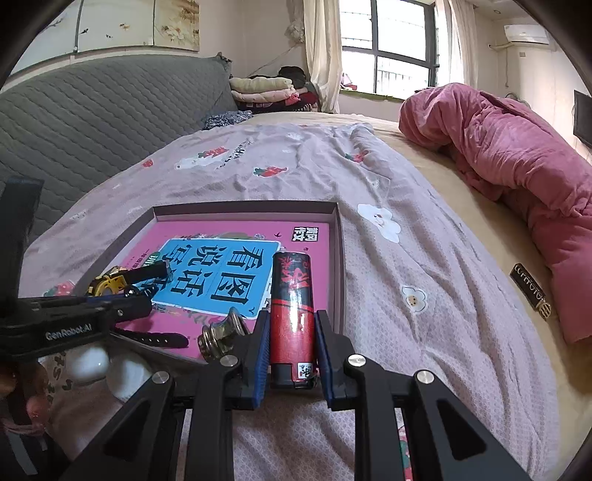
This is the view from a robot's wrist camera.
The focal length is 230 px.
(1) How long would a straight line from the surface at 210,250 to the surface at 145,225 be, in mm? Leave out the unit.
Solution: 154
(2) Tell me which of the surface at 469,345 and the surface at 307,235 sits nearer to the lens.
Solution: surface at 469,345
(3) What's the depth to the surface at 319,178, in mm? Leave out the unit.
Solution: 438
